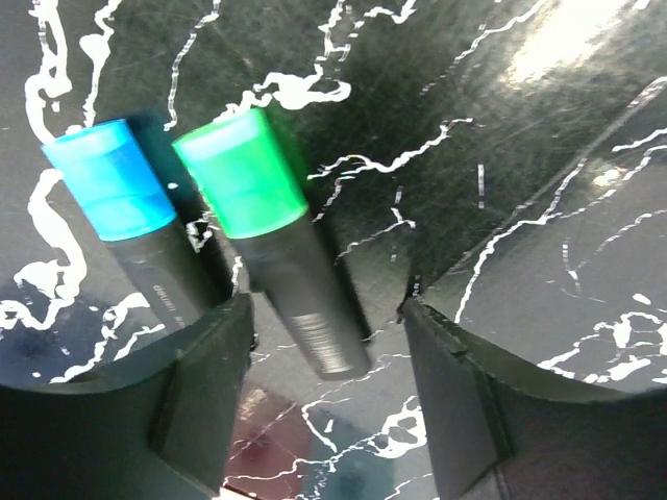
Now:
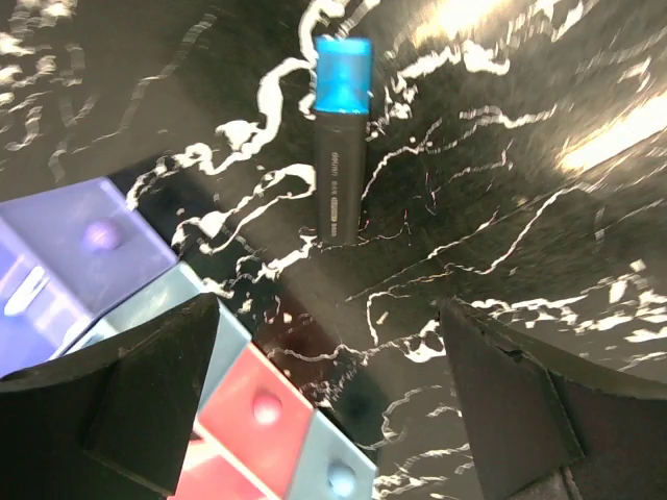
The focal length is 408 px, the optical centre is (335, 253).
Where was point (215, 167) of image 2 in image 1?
[41, 321]
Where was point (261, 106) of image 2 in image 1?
[47, 240]
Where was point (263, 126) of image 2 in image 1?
[65, 262]
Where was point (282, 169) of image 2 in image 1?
[120, 303]
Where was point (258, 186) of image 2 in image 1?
[105, 329]
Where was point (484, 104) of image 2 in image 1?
[337, 156]
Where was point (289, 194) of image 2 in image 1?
[145, 328]
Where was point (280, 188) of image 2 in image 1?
[131, 324]
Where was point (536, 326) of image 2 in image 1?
hidden
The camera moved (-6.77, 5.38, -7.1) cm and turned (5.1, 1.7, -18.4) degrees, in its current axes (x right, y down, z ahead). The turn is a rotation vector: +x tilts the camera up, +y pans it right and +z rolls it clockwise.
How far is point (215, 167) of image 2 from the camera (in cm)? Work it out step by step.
Same point in image 1: (41, 321)
Lens distortion: small
Corrected for the turn = (41, 321) rotated by (-5.1, -1.7, 18.4) degrees = (7, 258)
Disparity in x = 7 - 215 = -208 px
Pixels from centre = 7 - 335 = -328 px
Depth = (focal length * move right - pixels from centre * move ahead) / disparity = (408 * (-6.77) - (-328) * (-7.1)) / (-208) = (-2762.16 - 2328.8) / (-208) = -5090.96 / (-208) = 24.5 cm
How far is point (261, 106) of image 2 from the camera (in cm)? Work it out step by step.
Same point in image 1: (47, 240)
Lens distortion: small
Corrected for the turn = (47, 240) rotated by (-5.1, -1.7, 18.4) degrees = (45, 182)
Disparity in x = 45 - 261 = -216 px
Pixels from centre = 45 - 335 = -290 px
Depth = (focal length * move right - pixels from centre * move ahead) / disparity = (408 * (-6.77) - (-290) * (-7.1)) / (-216) = (-2762.16 - 2059) / (-216) = -4821.16 / (-216) = 22.3 cm
